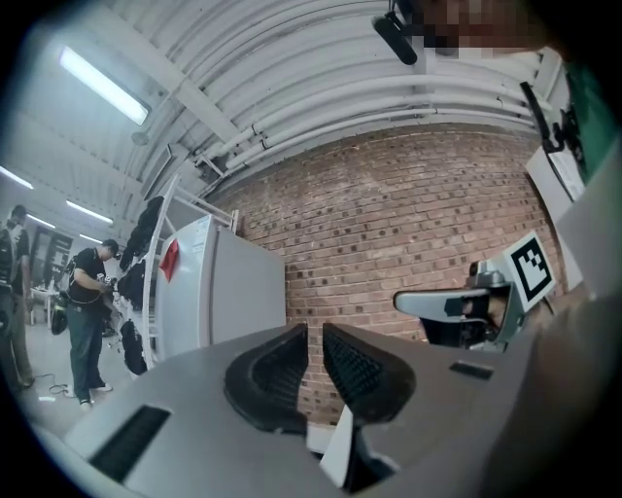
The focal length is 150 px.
1. How far apart, point to point, are the point at (221, 163) and the point at (399, 317)? Measure in cm.
The 3D distance between the point at (221, 163) and the point at (399, 317) comes to 208.2 cm.
2. Is the point at (283, 294) nearer the camera than the point at (271, 178), or is it the reverse?
Of the point at (283, 294) and the point at (271, 178), the camera is closer to the point at (283, 294).
3. What's the as-the-crow-flies distance from the point at (271, 178) to the point at (266, 204)? Measure in cm.
distance from the point at (271, 178) to the point at (266, 204) is roughly 30.9 cm
4. What depth does the camera see the point at (345, 381) at? Measure in cm.
From the viewpoint of this photo, the point at (345, 381) is 7.3 cm away.
5. What distance separates the point at (288, 252) from the camera? Measure in cm.
Looking through the camera, the point at (288, 252) is about 101.9 cm away.
